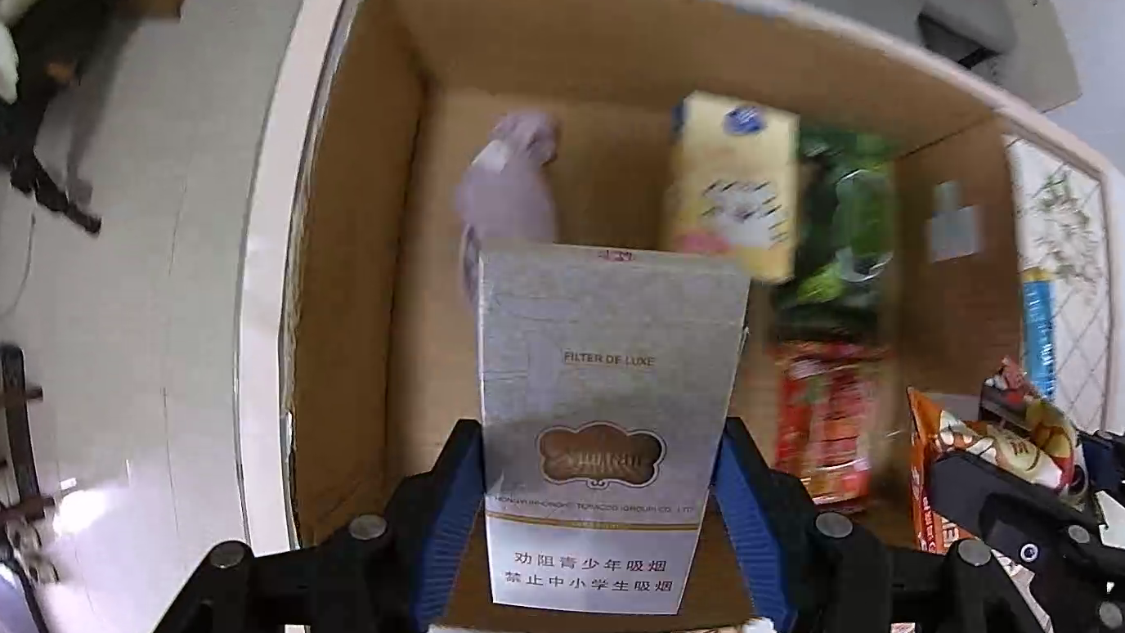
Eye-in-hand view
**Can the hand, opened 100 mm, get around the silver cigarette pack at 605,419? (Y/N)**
Y

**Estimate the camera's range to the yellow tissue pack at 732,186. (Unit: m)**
0.239 m

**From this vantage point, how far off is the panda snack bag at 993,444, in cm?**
11.5 cm

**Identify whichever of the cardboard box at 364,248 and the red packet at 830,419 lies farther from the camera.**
the red packet

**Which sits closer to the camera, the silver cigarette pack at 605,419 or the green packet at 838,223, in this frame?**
the silver cigarette pack

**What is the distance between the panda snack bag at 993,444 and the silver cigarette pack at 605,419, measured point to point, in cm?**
12.3 cm

